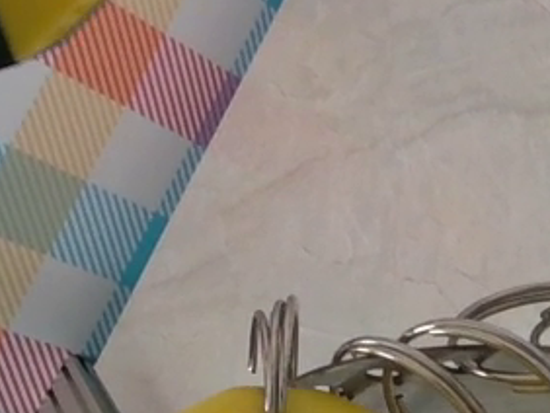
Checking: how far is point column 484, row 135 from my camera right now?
0.482 meters, roughly.

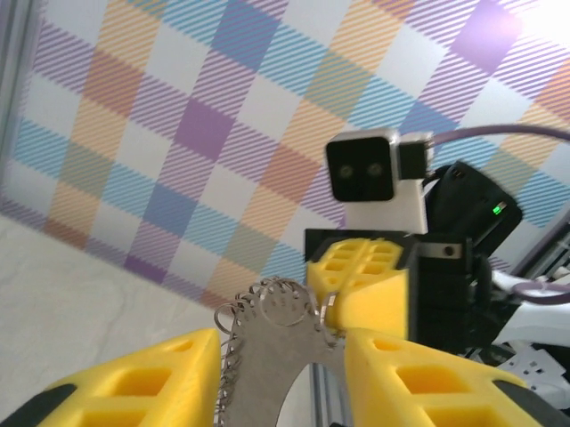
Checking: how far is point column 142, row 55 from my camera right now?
0.589 meters, roughly.

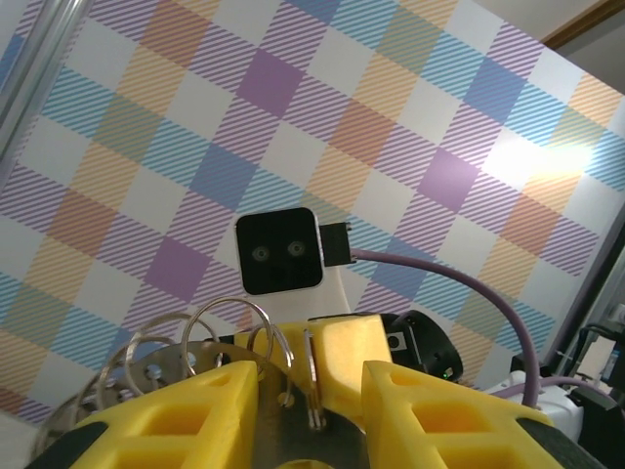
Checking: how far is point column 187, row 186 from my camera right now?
0.644 meters, roughly.

